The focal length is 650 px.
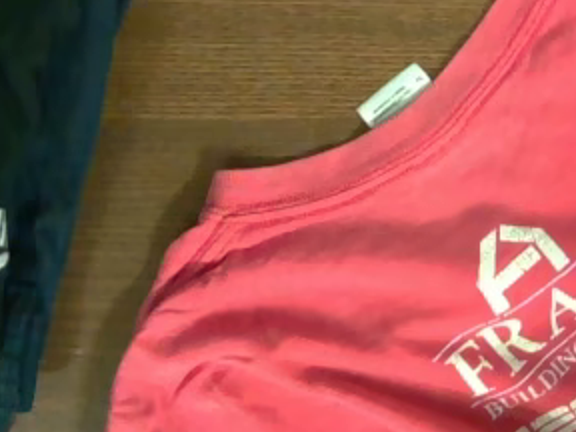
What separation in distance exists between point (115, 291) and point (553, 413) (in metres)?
0.20

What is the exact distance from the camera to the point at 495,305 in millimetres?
280

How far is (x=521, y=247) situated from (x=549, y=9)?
0.345ft

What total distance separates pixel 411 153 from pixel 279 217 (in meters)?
0.06

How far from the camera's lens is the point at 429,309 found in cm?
27.9

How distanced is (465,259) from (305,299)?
0.07 m

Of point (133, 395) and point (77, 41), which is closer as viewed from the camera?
point (77, 41)

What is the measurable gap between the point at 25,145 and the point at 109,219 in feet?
0.17

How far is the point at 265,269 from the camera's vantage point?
0.28 metres

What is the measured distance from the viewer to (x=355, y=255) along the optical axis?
280 mm

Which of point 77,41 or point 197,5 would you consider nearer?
point 77,41

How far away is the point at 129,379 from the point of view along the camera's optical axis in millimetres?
274

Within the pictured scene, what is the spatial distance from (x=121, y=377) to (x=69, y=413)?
33 millimetres

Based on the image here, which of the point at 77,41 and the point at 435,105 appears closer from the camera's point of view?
the point at 77,41

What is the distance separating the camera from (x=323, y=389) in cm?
27.8

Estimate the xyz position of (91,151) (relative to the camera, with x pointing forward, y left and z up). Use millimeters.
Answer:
(258, 78, 26)

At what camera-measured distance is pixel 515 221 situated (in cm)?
28.0

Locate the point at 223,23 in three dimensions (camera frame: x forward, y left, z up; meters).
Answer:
(0.280, 0.028, 0.084)

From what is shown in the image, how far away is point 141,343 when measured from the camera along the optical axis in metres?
0.27

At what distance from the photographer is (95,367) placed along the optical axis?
0.933 feet

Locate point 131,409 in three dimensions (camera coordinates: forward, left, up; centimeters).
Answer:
(27.5, 6.5, -8.0)
